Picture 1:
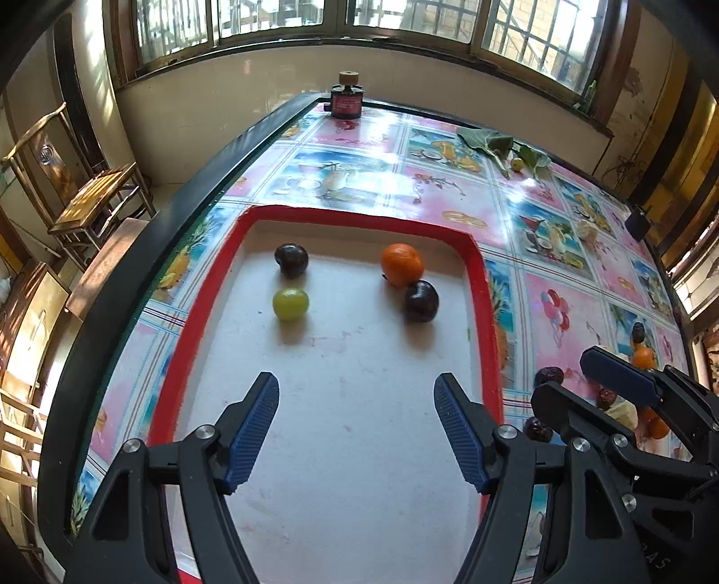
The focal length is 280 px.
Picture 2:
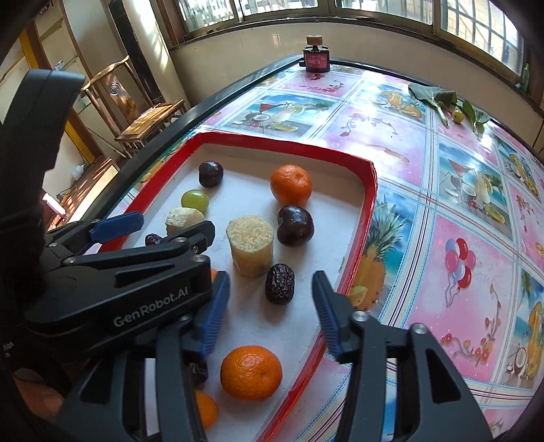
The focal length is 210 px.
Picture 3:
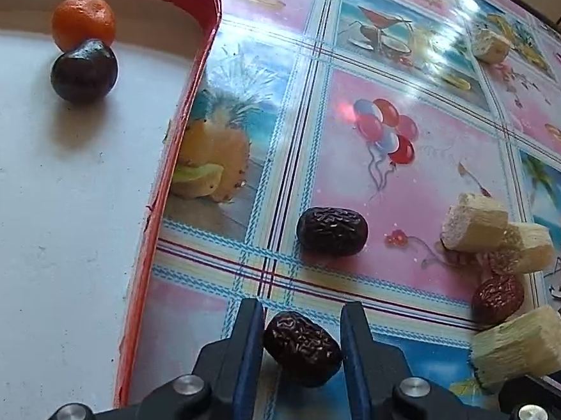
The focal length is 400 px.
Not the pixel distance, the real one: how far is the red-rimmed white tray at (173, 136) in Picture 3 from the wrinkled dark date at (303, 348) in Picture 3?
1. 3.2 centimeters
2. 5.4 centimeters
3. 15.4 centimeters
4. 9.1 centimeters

4

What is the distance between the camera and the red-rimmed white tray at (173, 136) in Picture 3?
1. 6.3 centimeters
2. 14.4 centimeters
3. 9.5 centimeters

2

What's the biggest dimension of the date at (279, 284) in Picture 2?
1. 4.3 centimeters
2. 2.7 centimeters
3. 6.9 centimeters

2

